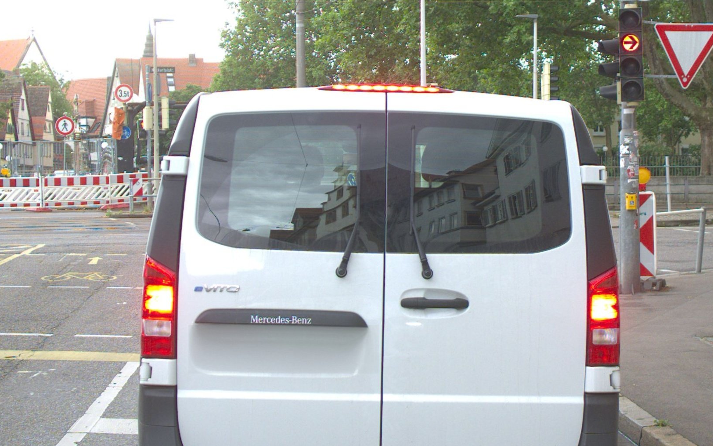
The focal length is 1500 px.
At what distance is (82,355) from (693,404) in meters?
5.05

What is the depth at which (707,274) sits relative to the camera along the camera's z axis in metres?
20.8

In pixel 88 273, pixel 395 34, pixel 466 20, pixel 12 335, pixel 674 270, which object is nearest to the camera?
pixel 12 335

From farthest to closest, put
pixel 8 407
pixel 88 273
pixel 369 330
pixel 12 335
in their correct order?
1. pixel 88 273
2. pixel 12 335
3. pixel 8 407
4. pixel 369 330

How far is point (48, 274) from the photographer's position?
19.8m

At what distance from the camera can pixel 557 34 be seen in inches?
1922

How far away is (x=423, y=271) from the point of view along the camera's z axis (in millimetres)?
5434

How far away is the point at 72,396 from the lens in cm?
1021

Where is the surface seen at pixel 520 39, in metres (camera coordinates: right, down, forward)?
(5.37, -5.96, 49.30)

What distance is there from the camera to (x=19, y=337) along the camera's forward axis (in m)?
13.2

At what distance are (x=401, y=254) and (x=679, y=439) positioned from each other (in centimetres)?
354

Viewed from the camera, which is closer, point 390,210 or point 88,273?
point 390,210

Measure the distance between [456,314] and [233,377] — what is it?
0.83m

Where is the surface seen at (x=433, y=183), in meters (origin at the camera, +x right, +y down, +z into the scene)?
(0.28, -0.14, 5.48)

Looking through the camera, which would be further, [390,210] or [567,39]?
[567,39]

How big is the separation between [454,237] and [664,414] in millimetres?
4218

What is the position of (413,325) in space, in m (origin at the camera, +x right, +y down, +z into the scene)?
(0.21, 0.37, 5.43)

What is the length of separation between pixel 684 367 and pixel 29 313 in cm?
692

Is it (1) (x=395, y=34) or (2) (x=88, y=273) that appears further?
(1) (x=395, y=34)

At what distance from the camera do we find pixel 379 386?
545cm

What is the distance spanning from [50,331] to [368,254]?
8772 millimetres

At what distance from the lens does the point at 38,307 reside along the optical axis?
51.5ft

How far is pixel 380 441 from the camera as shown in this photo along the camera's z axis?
214 inches
